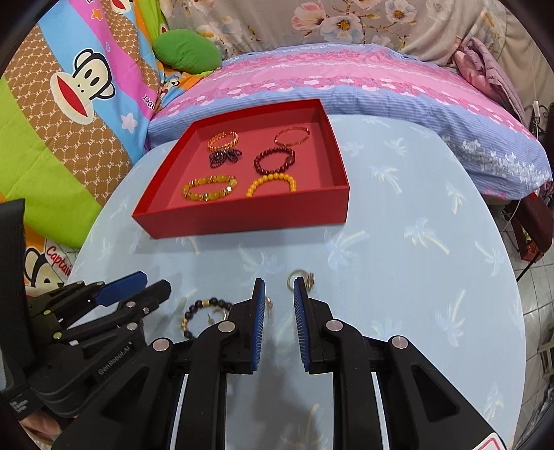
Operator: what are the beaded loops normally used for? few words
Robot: worn as jewelry on the wrist
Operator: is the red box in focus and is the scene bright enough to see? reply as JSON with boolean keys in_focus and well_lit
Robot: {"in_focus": true, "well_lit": true}
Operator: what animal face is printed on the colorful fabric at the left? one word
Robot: monkey
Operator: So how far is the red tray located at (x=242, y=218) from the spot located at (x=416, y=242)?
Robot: 176 millimetres
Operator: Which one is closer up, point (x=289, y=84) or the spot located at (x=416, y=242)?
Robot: The spot located at (x=416, y=242)
